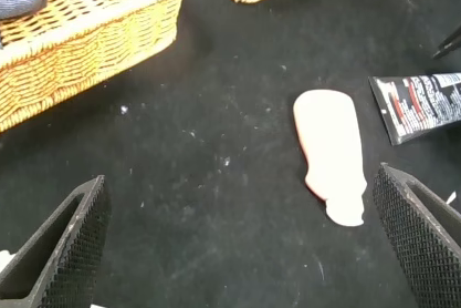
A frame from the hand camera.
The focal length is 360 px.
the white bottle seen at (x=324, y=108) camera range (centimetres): 30.0
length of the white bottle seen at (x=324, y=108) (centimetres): 11.7
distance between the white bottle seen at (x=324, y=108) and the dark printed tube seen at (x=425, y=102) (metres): 0.126
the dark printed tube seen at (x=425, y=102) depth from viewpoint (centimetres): 34.8
